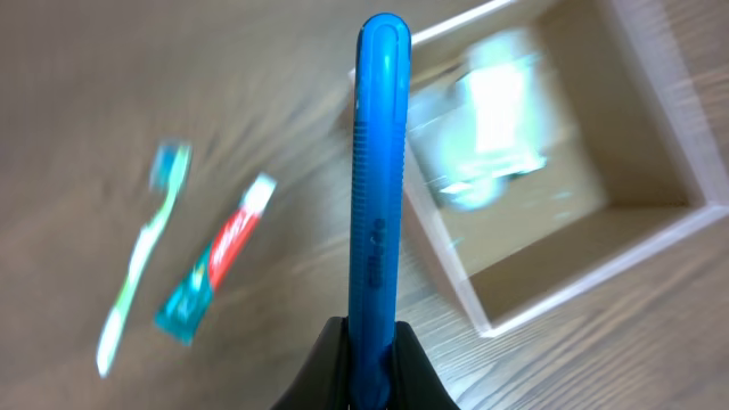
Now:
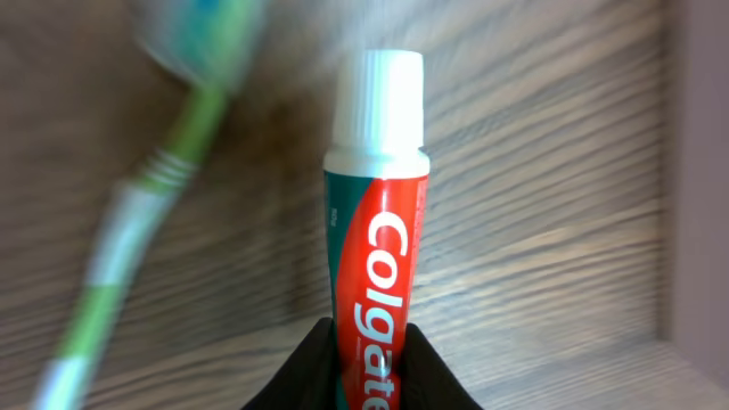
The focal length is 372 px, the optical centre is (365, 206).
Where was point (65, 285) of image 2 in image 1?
[114, 284]
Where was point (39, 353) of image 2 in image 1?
[100, 321]
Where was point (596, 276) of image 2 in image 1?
hidden
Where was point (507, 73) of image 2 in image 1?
[293, 167]
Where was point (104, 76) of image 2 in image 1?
[134, 193]
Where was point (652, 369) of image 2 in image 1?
[440, 314]
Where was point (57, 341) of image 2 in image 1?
[108, 313]
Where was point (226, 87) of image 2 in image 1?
[178, 190]
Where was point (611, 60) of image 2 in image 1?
[339, 154]
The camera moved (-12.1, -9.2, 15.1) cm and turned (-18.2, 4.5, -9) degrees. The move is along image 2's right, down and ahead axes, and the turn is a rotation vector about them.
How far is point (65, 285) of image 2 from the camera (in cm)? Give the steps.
In image 1: (114, 284)
Lens distortion: small
Corrected for the turn = (114, 284) rotated by (18.2, -4.5, 9) degrees = (68, 121)
Shift in y = 121 - 285 = -164 px
Pixels from centre = 121 - 206 = -85 px
Depth = (focal length * move down - pixels from centre * move ahead) / shift = (372 * (-9.2) - (-85) * 15.1) / (-164) = (-3422.4 - (-1283.5)) / (-164) = -2138.9 / (-164) = 13.0 cm
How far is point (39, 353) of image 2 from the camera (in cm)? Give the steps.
In image 1: (100, 321)
Lens distortion: small
Corrected for the turn = (100, 321) rotated by (18.2, -4.5, 9) degrees = (56, 157)
Shift in y = 157 - 353 = -196 px
Pixels from centre = 157 - 206 = -49 px
Depth = (focal length * move down - pixels from centre * move ahead) / shift = (372 * (-9.2) - (-49) * 15.1) / (-196) = (-3422.4 - (-739.9)) / (-196) = -2682.5 / (-196) = 13.7 cm
